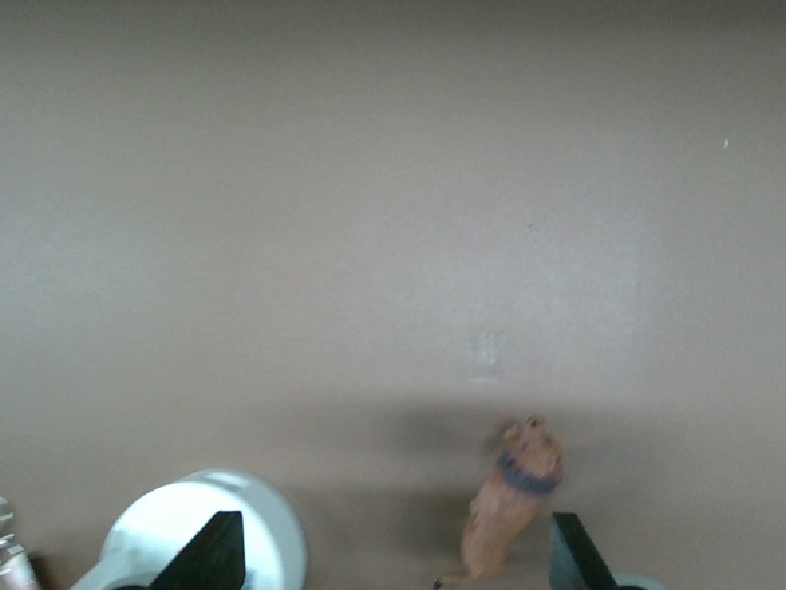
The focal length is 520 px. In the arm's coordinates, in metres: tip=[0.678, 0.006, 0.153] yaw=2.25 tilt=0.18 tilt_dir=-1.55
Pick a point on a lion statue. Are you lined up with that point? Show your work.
Lion statue: at (516, 516)
Going straight down, the gripper lands at: (452, 431)
Offset right in the image ≈ 0.038 m
Offset up in the image ≈ -0.037 m
Image right, in the arm's axes = (cos(yaw), sin(yaw)) = (cos(2.25), sin(2.25)) = (-0.628, 0.778)
Image up, in the arm's axes = (-sin(yaw), cos(yaw)) = (-0.778, -0.628)
Move = offset right · image right + offset up · image up = 0.038 · (-0.628, 0.778) + (-0.037) · (-0.778, -0.628) = (0.005, 0.053) m
Target = tip + move = (0.678, 0.006) + (0.005, 0.053) = (0.683, 0.059) m
Length of the move = √(0.005² + 0.053²) = 0.053 m
Lined up (within 0.02 m)? 0.053 ≥ 0.02, so no
